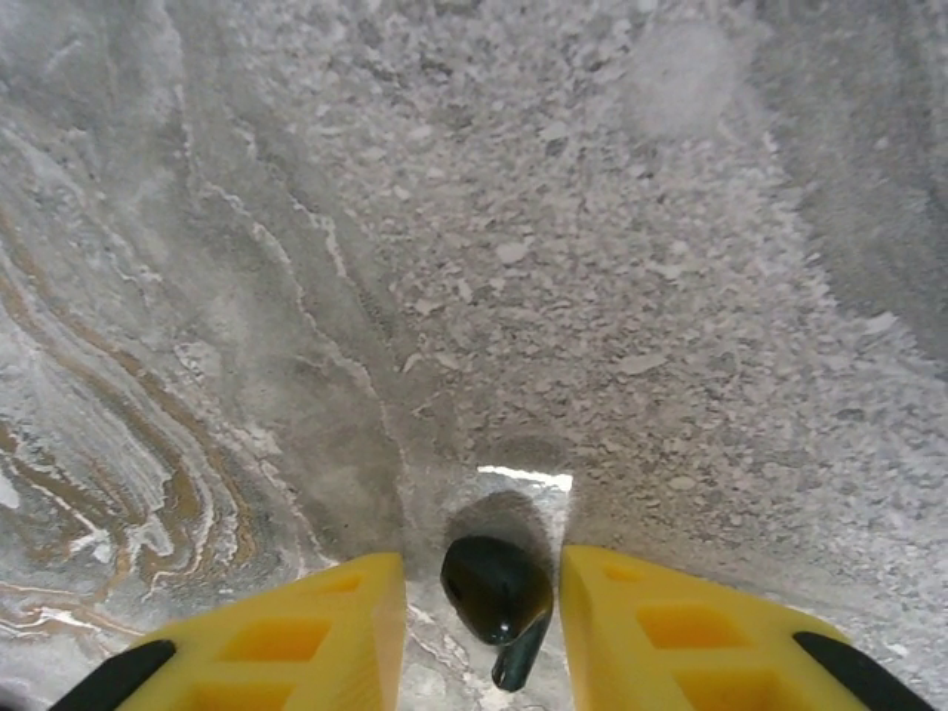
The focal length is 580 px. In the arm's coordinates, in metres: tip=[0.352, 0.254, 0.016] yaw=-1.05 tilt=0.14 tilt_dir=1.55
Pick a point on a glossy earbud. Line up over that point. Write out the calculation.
Glossy earbud: at (498, 591)
Going straight down, the gripper lands at: (482, 575)
Error right in the picture ≈ 0.004 m
Error up in the picture ≈ 0.002 m
Picture right, in the arm's axes = (cos(yaw), sin(yaw)) = (cos(-1.05), sin(-1.05)) = (0.498, -0.867)
Picture up, in the arm's axes = (-sin(yaw), cos(yaw)) = (0.867, 0.498)
Move = error right * picture right + error up * picture up = 0.004 * (0.498, -0.867) + 0.002 * (0.867, 0.498) = (0.004, -0.002) m
Target = tip + move = (0.352, 0.254) + (0.004, -0.002) = (0.356, 0.252) m
Distance to move = sqrt(0.004^2 + (-0.002)^2) = 0.004 m
Lined up before the move (within 0.02 m)? 0.004 < 0.02, so yes
